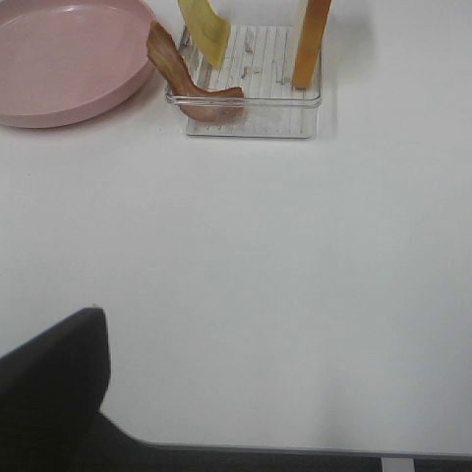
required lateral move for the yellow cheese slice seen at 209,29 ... left
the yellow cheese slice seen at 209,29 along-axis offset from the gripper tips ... 43.4 cm
